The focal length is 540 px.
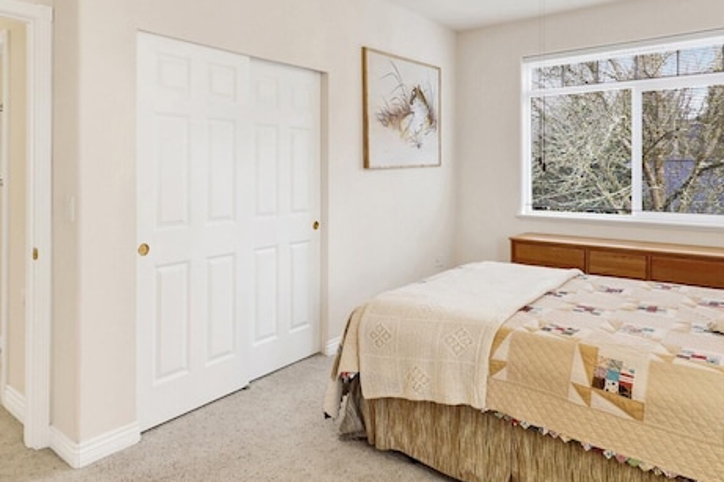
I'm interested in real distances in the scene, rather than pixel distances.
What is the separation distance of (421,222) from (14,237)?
3.05 meters

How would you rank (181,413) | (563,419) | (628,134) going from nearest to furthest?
(563,419), (181,413), (628,134)

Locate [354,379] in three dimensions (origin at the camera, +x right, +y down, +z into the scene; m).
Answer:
(-0.04, 0.65, 2.58)

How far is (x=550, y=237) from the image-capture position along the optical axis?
457cm

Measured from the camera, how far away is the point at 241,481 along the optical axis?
2.24m

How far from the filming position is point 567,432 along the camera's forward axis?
1.94m

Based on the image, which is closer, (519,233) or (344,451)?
(344,451)

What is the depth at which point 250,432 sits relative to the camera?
2.65 m

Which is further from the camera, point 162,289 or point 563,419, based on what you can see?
point 162,289

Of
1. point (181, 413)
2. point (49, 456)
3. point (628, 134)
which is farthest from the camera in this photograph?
point (628, 134)

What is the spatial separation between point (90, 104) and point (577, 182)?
391cm

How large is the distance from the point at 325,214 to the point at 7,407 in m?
2.16

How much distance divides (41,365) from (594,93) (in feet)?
14.4

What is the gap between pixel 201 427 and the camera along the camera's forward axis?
2.67m

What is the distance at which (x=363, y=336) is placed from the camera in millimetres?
2407

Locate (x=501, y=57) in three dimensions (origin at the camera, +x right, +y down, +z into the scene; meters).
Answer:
(1.21, -1.61, 4.84)

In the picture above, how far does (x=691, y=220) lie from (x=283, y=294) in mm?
3061

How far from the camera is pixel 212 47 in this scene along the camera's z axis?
9.18 feet

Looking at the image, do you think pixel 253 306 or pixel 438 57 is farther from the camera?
pixel 438 57

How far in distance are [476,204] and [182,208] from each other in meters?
3.09

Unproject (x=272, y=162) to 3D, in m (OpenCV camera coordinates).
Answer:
(-0.55, -0.48, 3.30)

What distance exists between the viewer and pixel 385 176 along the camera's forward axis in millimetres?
4185

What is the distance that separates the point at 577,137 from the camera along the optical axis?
474cm
